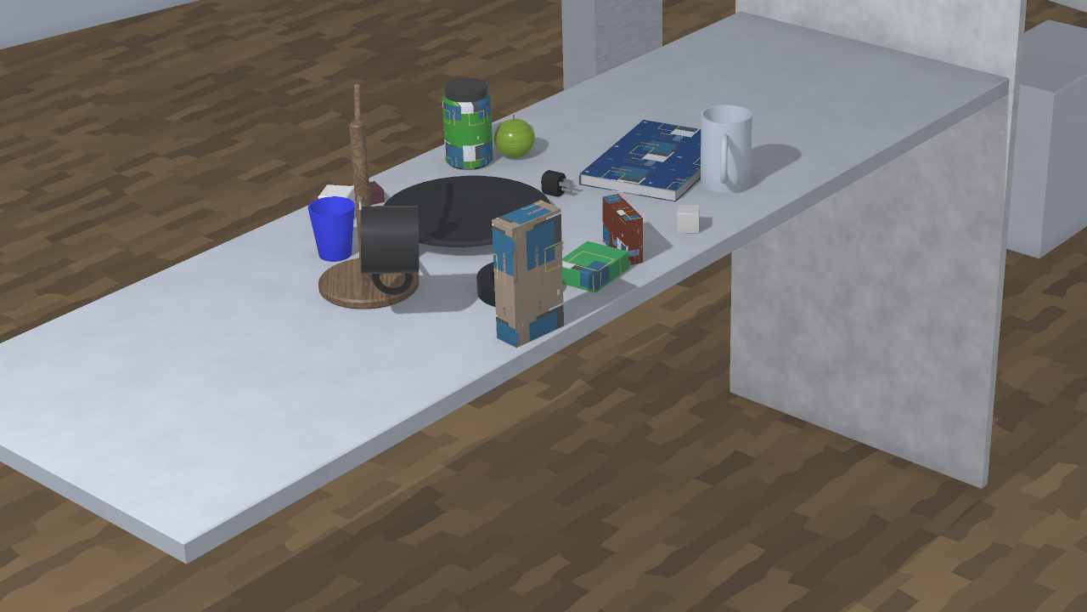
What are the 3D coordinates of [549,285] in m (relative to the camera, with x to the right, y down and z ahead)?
(0.008, -0.027, 2.746)

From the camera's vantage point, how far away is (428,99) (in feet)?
18.80

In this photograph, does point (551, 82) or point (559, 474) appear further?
point (551, 82)

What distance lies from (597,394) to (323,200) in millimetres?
1378

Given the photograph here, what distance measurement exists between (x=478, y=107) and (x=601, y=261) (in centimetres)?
43.5

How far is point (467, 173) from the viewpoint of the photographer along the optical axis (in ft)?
10.66

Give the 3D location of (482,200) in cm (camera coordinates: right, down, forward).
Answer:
(-9.1, -15.9, 314.9)

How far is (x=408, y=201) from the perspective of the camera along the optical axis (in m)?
3.13

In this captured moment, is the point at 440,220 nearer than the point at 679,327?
Yes

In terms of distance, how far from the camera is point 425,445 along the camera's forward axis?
4.10 m

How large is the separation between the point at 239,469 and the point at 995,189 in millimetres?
1676

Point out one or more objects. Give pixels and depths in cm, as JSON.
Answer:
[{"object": "box", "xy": [622, 227], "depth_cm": 293.1}]

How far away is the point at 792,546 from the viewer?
3758 mm

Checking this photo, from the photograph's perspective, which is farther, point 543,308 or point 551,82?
point 551,82

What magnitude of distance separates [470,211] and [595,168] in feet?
0.72

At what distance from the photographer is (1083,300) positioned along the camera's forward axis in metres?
4.57

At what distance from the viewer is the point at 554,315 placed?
9.092 feet

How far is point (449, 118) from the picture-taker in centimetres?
322.8
